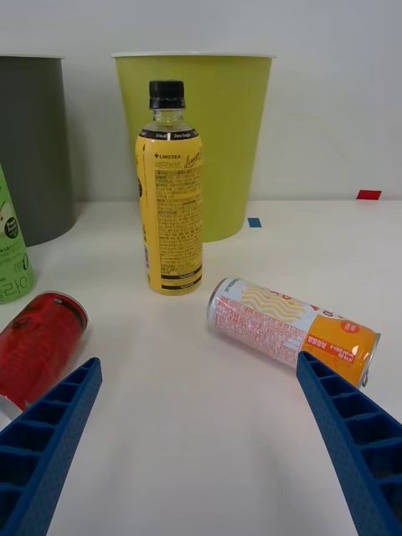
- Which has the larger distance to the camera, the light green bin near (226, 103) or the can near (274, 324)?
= light green bin
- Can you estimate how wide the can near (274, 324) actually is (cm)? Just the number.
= 5.1
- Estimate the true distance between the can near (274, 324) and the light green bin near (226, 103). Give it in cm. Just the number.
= 26.0
